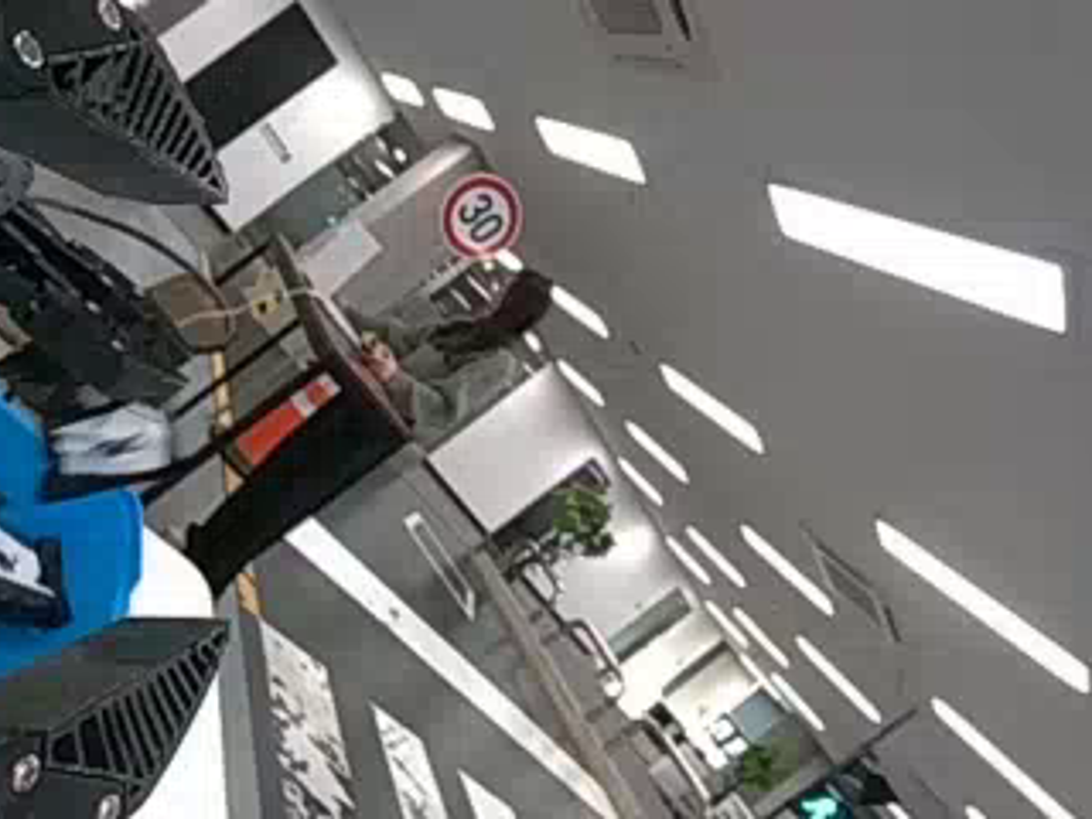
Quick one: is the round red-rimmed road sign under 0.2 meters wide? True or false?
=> False.
